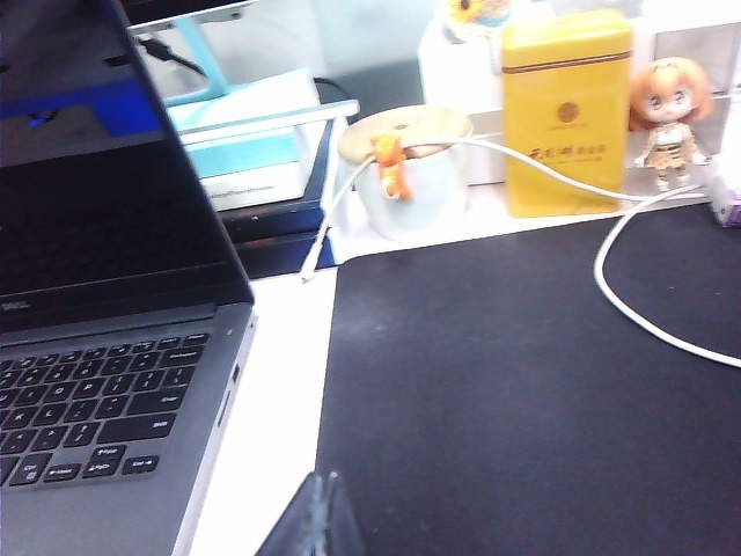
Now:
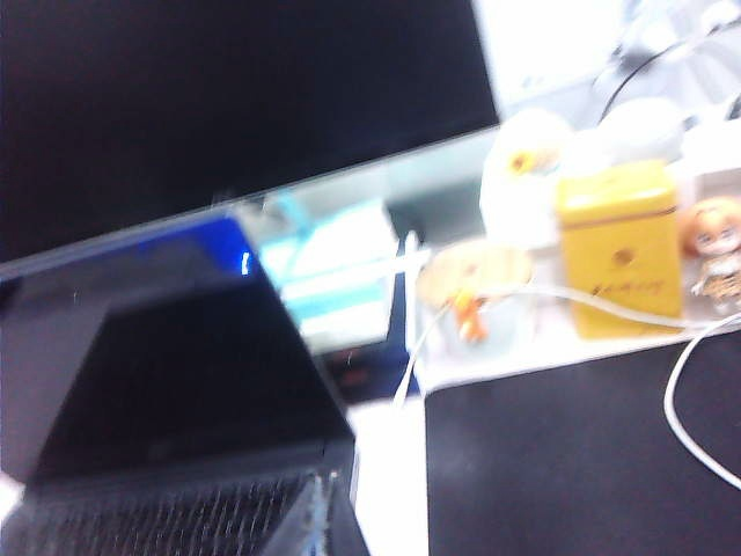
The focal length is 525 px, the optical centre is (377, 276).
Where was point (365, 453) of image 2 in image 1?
[263, 320]
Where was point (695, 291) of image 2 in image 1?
[638, 162]
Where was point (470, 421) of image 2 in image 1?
[385, 286]
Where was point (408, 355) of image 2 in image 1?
[322, 217]
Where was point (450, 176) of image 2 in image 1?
[391, 52]
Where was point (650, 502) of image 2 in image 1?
[571, 356]
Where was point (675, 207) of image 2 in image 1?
[629, 55]
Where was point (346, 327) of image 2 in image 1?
[254, 183]
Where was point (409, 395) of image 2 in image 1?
[320, 267]
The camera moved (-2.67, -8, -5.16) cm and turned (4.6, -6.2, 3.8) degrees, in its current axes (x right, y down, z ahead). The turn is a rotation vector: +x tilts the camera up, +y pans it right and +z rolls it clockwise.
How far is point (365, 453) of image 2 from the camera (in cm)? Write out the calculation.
Match in image 1: (263, 320)
Lens distortion: small
With the camera's turn undone = (263, 320) rotated by (-4.6, 6.2, -3.8) degrees = (325, 367)
Disparity in y = 367 - 453 = -86 px
Pixels from centre = 367 - 276 = 91 px
Depth = (focal length * move down - pixels from centre * move ahead) / disparity = (525 * (-8) - 91 * (-5.16)) / (-86) = (-4200 - (-469.56)) / (-86) = -3730.44 / (-86) = 43.4 cm
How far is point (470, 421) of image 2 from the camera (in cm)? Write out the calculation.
Match in image 1: (385, 286)
Lens distortion: small
With the camera's turn undone = (385, 286) rotated by (-4.6, 6.2, -3.8) degrees = (444, 326)
Disparity in y = 326 - 421 = -95 px
Pixels from centre = 326 - 276 = 50 px
Depth = (focal length * move down - pixels from centre * move ahead) / disparity = (525 * (-8) - 50 * (-5.16)) / (-95) = (-4200 - (-258)) / (-95) = -3942 / (-95) = 41.5 cm
